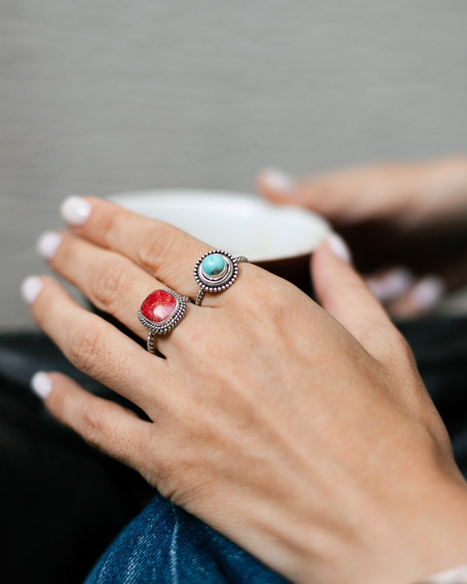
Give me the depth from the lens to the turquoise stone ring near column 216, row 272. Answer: 21.6 centimetres
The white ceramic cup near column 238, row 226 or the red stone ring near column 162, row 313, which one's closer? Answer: the red stone ring
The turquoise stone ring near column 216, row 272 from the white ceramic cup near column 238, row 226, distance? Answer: 8.1 centimetres
